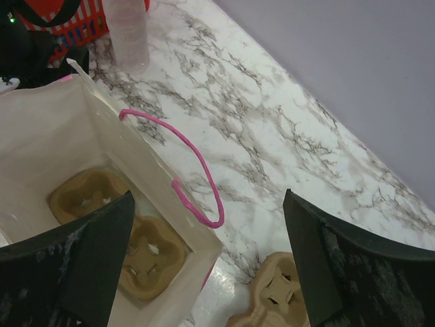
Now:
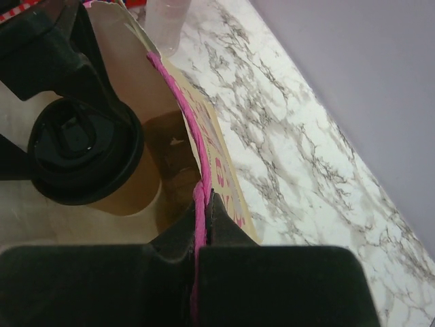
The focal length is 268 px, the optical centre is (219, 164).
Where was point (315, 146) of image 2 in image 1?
[295, 124]
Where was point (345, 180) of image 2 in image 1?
[330, 151]
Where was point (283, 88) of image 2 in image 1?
[256, 76]
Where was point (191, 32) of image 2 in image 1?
[159, 44]
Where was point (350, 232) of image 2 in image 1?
[340, 199]
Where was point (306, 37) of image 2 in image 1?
[268, 23]
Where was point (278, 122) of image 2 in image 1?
[254, 109]
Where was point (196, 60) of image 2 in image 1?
[168, 68]
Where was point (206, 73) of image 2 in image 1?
[180, 79]
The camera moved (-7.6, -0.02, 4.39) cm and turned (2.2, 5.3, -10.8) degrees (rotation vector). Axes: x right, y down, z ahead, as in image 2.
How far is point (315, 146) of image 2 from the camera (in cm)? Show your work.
Match in image 1: (295, 124)
Lens distortion: small
Corrected for the turn = (295, 124) rotated by (-2.2, -5.3, 10.8) degrees = (274, 147)
Shift in x = 274 − 315 = -41 px
Pixels from centre = 274 − 219 = 55 px
Depth = (focal length × move right − pixels from centre × move ahead) ÷ shift = (268 × (-7.6) − 55 × 4.39) ÷ (-41) = (-2036.8 − 241.45) ÷ (-41) = -2278.25 ÷ (-41) = 55.6 cm
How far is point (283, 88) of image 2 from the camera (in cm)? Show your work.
Match in image 1: (256, 76)
Lens distortion: small
Corrected for the turn = (256, 76) rotated by (-2.2, -5.3, 10.8) degrees = (245, 94)
Shift in x = 245 − 283 = -38 px
Pixels from centre = 245 − 219 = 26 px
Depth = (focal length × move right − pixels from centre × move ahead) ÷ shift = (268 × (-7.6) − 26 × 4.39) ÷ (-38) = (-2036.8 − 114.14) ÷ (-38) = -2150.94 ÷ (-38) = 56.6 cm
